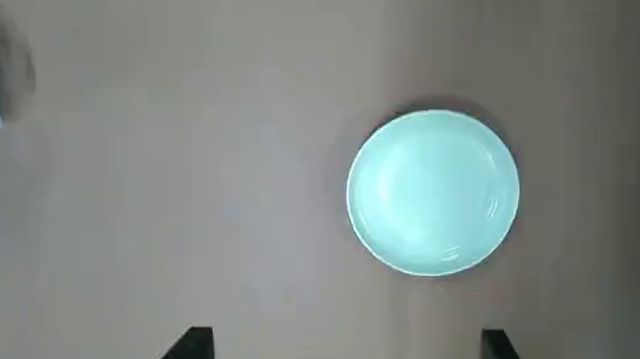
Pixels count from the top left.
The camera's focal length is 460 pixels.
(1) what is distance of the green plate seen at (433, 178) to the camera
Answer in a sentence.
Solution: From the viewpoint of this photo, the green plate seen at (433, 178) is 0.542 metres away.
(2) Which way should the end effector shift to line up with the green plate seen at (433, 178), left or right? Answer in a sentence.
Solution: To center on the green plate seen at (433, 178), the arm must translate right.
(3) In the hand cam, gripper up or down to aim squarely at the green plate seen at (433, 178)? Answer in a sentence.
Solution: To point straight at the green plate seen at (433, 178), the robot's hand shifts in its camera picture up.
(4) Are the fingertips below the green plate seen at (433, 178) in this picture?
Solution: Yes.
